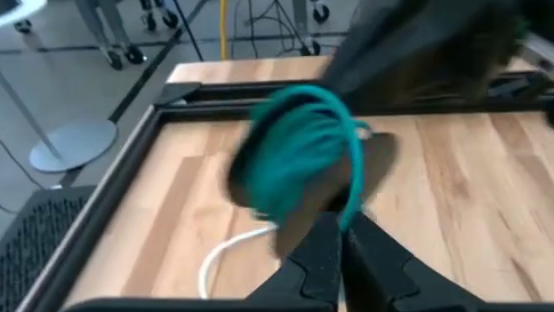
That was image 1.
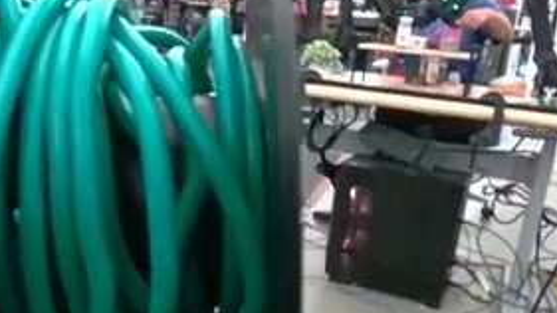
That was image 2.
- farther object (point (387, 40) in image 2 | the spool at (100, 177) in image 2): point (387, 40) in image 2
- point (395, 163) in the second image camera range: 2480mm
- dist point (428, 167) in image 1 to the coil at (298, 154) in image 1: 338mm
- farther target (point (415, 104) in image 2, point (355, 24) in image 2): point (355, 24) in image 2
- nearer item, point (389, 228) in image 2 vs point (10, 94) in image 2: point (10, 94) in image 2
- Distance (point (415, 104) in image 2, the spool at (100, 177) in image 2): 2236mm
